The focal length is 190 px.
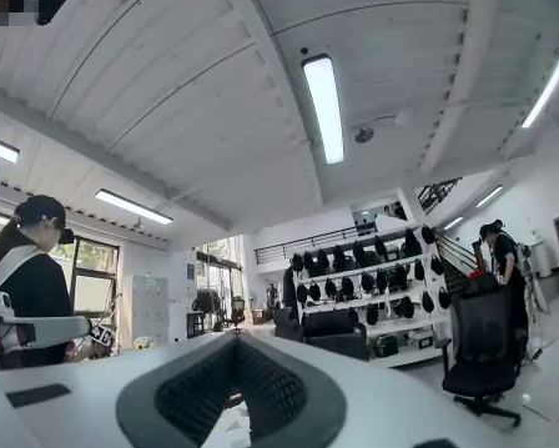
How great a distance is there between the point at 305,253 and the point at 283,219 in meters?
1.123

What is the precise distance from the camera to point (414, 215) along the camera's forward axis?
2931 mm

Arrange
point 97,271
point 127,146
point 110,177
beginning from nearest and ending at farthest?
1. point 127,146
2. point 110,177
3. point 97,271

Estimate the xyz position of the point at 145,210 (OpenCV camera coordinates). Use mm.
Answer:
(-1831, -228, 2193)

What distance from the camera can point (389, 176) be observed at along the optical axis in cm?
325.0

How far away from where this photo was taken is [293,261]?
2702 mm

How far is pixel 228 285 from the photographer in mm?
4995

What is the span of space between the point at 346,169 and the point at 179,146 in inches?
93.16

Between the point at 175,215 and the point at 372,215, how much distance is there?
8.607m

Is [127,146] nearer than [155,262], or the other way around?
[127,146]

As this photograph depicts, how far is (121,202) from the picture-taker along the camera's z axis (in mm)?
1909

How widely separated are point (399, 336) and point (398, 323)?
560 millimetres

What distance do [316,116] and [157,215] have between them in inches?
93.62

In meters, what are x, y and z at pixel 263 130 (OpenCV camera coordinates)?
(-0.143, -1.024, 1.972)

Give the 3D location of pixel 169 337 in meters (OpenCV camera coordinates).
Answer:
(-2.316, 2.466, 3.175)

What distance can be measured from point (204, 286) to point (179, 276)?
71.9cm

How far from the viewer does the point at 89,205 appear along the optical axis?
87.48 inches

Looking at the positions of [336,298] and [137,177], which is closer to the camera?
[137,177]

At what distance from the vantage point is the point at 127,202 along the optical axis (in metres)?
1.958

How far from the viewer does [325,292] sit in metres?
2.589

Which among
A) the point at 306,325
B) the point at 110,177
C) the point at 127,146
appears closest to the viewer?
the point at 306,325

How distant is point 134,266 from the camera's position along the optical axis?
128.87 inches

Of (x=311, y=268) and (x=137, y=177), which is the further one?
(x=311, y=268)
